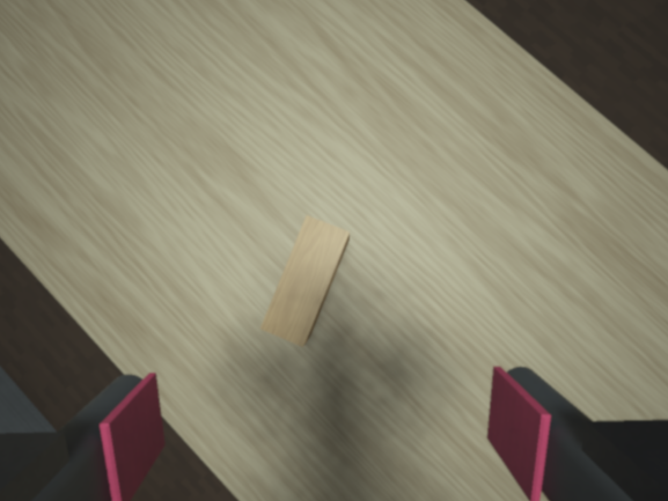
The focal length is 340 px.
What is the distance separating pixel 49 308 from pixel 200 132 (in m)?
1.39

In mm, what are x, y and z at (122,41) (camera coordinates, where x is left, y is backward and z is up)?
(251, -399, 248)

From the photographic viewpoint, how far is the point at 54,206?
0.38 m

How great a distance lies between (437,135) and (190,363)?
1.206 ft

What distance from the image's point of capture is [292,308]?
300mm

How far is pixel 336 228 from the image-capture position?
30.5 centimetres

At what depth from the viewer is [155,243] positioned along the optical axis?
0.38 meters

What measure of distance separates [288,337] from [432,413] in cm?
17.7

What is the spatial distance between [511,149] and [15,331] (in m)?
1.79

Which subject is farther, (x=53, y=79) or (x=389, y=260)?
(x=53, y=79)

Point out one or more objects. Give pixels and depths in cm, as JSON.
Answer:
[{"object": "block", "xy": [306, 281], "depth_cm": 30.2}]

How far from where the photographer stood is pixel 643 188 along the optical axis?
0.36 m

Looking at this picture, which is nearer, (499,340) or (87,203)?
(499,340)

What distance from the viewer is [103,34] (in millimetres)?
400

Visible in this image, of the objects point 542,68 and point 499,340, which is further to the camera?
point 542,68

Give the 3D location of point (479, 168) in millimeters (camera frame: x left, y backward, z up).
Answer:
(-156, -368, 88)

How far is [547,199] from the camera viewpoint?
1.188 feet

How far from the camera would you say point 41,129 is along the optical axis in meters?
0.39
